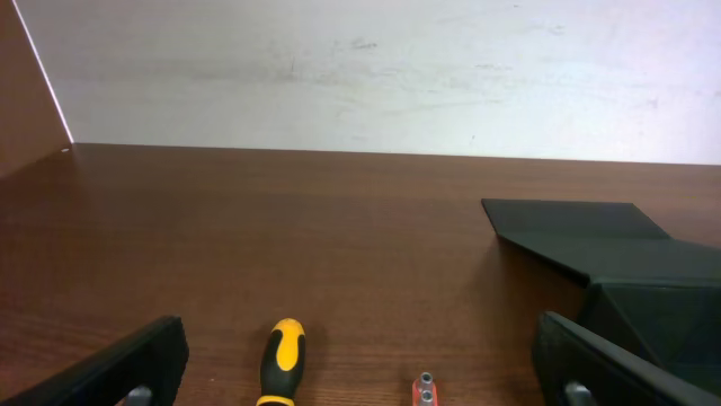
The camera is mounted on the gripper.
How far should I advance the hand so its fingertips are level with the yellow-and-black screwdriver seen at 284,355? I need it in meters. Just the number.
0.107
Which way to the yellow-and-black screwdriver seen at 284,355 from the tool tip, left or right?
left
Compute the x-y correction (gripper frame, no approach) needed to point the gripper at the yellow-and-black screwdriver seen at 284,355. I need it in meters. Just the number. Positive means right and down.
-0.052, 0.130
